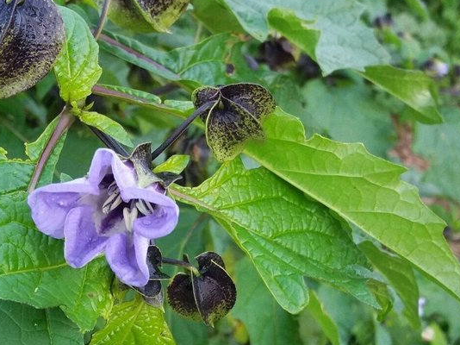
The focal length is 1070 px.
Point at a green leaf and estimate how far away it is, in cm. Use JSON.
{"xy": [361, 195], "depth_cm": 26.8}
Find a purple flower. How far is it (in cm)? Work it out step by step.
Pixel: (107, 216)
Edge pixels: (29, 195), (170, 231)
Size in the image = sqrt((170 - 29)**2 + (231 - 195)**2) = 146 px
True size ~ 3.3 cm
Distance = focal length * true size / size in the image = 1070 * 3.3 / 146 = 24.2 cm
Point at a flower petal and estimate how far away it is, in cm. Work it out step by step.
Pixel: (55, 204)
Edge pixels: (35, 225), (82, 178)
Size in the image = sqrt((82 - 35)**2 + (225 - 178)**2) = 66 px
True size ~ 1.5 cm
Distance = focal length * true size / size in the image = 1070 * 1.5 / 66 = 24.3 cm
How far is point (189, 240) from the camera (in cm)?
38.8
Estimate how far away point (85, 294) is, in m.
0.250
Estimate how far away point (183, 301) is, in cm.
27.2
